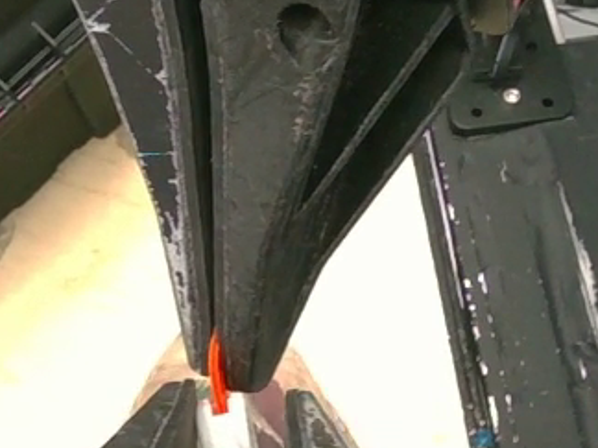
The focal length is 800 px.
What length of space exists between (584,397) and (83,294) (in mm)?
267

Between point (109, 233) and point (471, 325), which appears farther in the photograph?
point (109, 233)

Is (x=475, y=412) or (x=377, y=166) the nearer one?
(x=377, y=166)

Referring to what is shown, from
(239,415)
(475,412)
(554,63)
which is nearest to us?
(239,415)

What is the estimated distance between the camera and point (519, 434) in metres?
0.385

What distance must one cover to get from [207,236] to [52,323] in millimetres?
326

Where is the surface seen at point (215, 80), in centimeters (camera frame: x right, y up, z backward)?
(-1.2, 2.0, -11.2)

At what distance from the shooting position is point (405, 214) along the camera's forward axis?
446mm

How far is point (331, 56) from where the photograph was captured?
4.00 inches

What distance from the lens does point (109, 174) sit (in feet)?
1.539

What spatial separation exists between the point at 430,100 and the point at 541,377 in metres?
0.280

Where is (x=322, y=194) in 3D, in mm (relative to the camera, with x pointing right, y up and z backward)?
(4, 5, -139)

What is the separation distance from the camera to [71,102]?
431 mm

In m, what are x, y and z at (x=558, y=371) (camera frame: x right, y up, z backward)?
(0.129, -0.074, -0.396)

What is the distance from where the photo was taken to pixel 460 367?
40.3 cm

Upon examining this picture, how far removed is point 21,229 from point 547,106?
1.016 ft

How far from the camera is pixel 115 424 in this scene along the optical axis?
1.320ft

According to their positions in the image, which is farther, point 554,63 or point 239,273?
point 554,63

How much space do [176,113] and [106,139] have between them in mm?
377

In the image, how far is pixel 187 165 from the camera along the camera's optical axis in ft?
0.403

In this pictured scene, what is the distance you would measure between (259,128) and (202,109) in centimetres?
1.2

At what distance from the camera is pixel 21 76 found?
368mm

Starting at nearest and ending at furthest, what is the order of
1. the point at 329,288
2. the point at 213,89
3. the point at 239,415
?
1. the point at 213,89
2. the point at 239,415
3. the point at 329,288
